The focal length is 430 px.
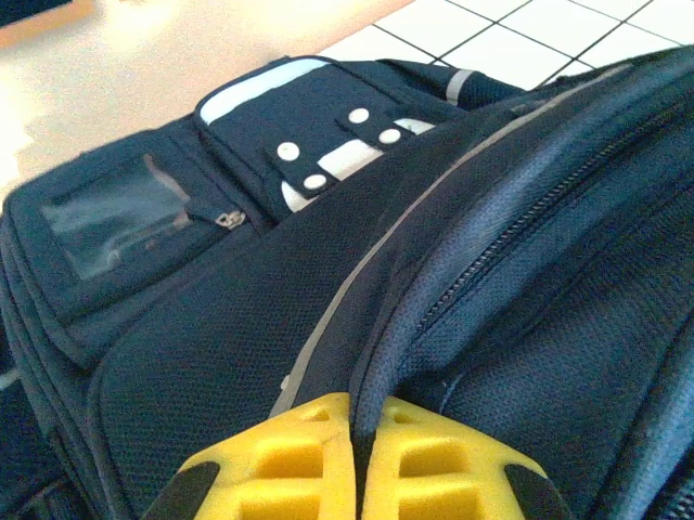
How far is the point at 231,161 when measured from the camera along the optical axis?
28.1 centimetres

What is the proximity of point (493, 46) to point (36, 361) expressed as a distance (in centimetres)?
48.9

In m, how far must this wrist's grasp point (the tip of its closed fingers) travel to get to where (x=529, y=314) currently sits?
0.050

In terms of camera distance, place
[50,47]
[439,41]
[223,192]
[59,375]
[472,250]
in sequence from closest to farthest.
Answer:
1. [472,250]
2. [59,375]
3. [223,192]
4. [50,47]
5. [439,41]

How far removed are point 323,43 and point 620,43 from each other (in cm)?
32.0

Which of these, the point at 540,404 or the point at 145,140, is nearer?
the point at 540,404

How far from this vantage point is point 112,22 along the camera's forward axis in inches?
13.25

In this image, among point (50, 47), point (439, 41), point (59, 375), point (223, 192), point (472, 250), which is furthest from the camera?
point (439, 41)

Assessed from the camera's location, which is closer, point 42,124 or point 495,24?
point 42,124

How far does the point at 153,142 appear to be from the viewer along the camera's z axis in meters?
0.308

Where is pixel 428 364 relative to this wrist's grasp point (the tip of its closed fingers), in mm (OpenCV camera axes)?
(18, -10, 7)

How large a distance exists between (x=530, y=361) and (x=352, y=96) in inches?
10.29

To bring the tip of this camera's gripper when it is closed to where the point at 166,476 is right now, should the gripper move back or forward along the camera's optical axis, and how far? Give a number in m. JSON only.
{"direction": "forward", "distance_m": 0.049}

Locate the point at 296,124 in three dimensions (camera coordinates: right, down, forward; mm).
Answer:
(-34, -97, 299)

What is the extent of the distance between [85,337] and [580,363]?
0.722 feet

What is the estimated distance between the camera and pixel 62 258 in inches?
9.64

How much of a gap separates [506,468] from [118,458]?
5.52 inches

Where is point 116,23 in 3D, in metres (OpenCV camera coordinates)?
(-0.183, -0.191, 0.339)

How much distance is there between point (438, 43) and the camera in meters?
0.464

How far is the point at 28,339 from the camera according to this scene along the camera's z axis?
0.703 ft

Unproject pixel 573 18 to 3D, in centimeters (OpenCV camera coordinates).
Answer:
(25.9, -27.7, 48.2)

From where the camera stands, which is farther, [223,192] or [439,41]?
[439,41]

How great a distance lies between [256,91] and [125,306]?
185 mm

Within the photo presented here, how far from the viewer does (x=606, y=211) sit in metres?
0.111

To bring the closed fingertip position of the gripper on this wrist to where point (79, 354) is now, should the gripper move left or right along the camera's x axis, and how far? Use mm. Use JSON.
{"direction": "left", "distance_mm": 132}

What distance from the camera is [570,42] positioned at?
45.8 cm

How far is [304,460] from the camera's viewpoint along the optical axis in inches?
2.84
